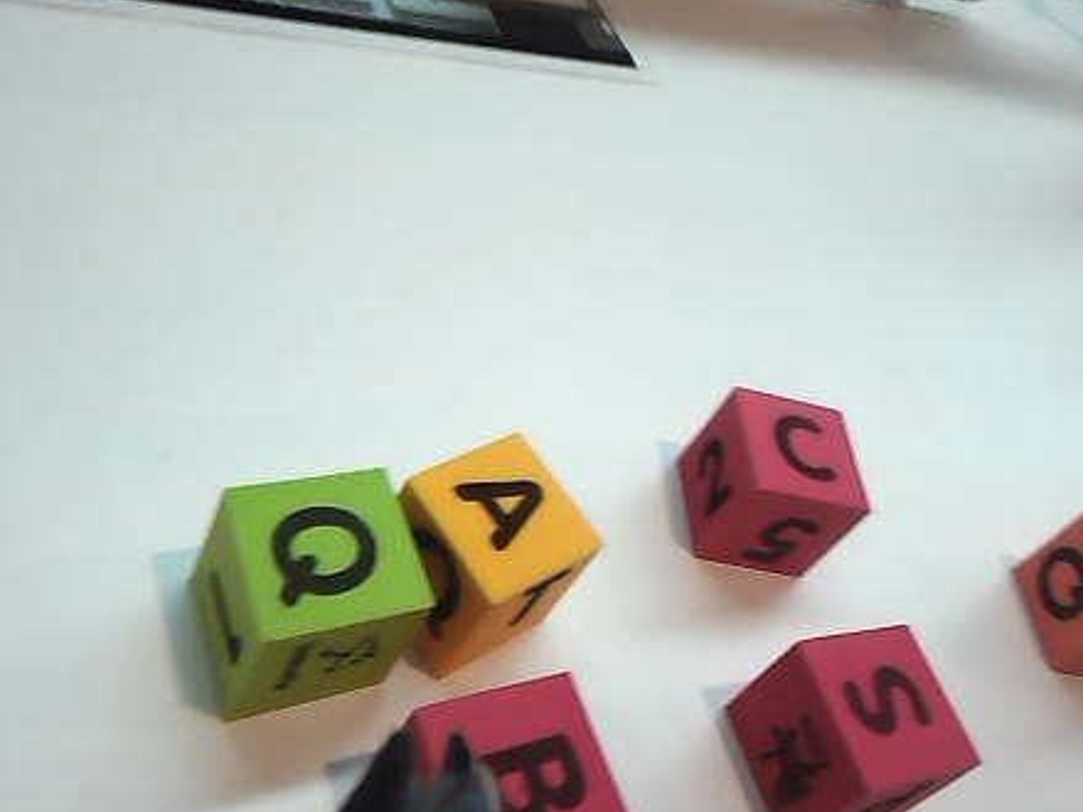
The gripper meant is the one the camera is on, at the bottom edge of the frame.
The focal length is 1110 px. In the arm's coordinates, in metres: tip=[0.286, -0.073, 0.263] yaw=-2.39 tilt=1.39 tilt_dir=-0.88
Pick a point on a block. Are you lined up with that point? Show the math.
Block: at (498, 547)
Where the gripper would land if lowered vertically: below the image
Error right in the image ≈ 0.054 m
Error up in the image ≈ 0.175 m
Image right, in the arm's axes = (cos(yaw), sin(yaw)) = (cos(-2.39), sin(-2.39)) = (-0.731, -0.683)
Image up, in the arm's axes = (-sin(yaw), cos(yaw)) = (0.683, -0.731)
Move = error right × image right + error up × image up = 0.054 × (-0.731, -0.683) + 0.175 × (0.683, -0.731) = (0.080, -0.165) m
Goal = tip + move = (0.286, -0.073) + (0.080, -0.165) = (0.366, -0.238) m
Length of the move = √(0.080² + (-0.165)²) = 0.183 m
Lined up (within 0.02 m)? 0.183 ≥ 0.02, so no
